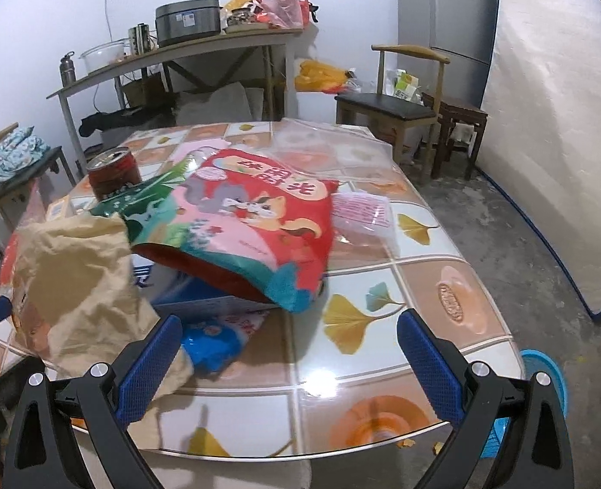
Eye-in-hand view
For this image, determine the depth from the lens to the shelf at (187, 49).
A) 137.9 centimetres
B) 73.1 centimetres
B
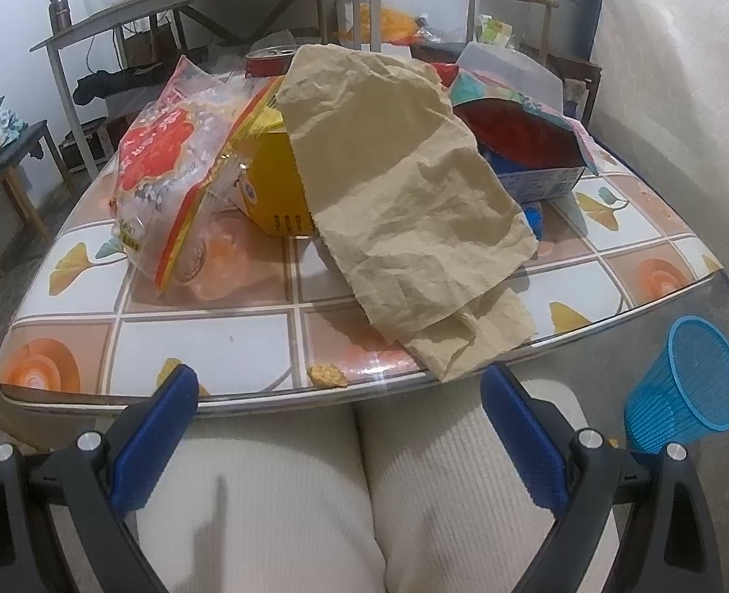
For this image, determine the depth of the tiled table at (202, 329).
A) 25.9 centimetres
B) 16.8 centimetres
B
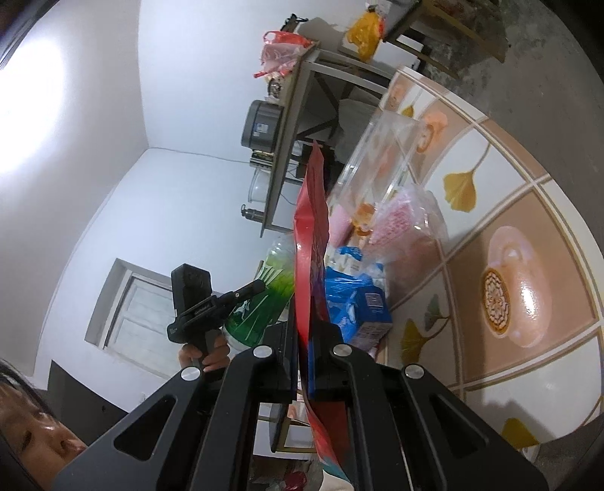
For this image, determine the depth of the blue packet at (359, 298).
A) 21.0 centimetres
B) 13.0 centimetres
A
